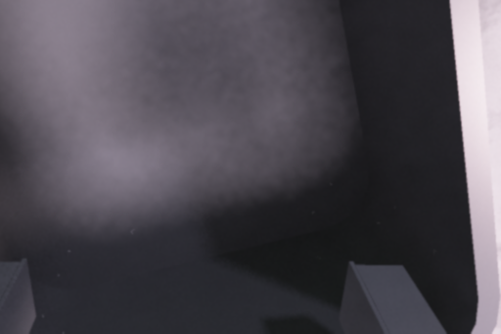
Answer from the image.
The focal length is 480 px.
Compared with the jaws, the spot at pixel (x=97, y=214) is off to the left.
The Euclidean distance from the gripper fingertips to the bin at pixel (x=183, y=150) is 8 cm.
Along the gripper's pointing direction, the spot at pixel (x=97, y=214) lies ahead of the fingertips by 8 cm.
